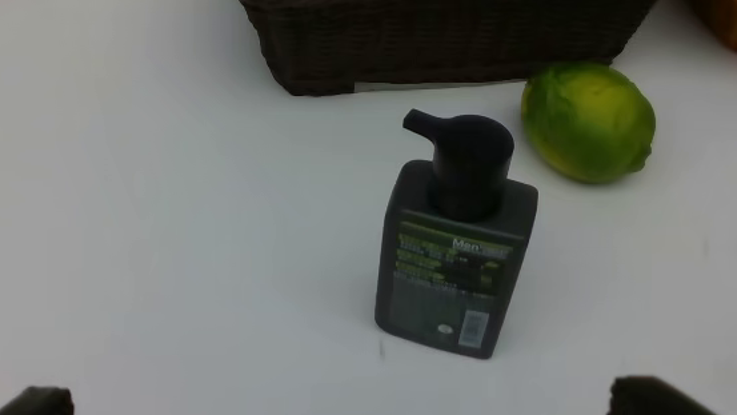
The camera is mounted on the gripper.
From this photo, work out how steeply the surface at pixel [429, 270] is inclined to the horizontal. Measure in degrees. About 88 deg
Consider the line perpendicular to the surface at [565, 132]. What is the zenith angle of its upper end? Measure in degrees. About 74 deg
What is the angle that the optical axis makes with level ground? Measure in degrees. About 50 deg
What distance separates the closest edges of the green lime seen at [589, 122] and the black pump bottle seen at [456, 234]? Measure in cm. About 11.4 centimetres
